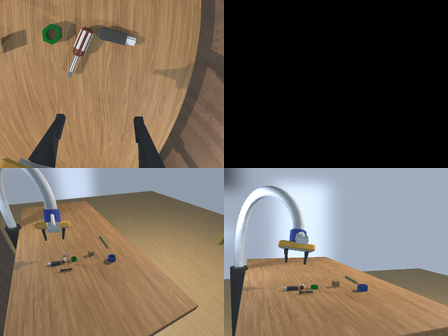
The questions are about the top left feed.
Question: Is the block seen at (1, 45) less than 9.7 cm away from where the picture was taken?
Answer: no

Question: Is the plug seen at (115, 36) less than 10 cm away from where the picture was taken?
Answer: no

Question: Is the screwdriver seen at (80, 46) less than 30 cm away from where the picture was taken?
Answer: yes

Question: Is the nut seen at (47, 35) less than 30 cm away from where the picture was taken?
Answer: yes

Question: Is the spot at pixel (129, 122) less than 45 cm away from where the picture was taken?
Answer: yes

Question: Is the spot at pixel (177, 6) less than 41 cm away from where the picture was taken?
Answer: yes

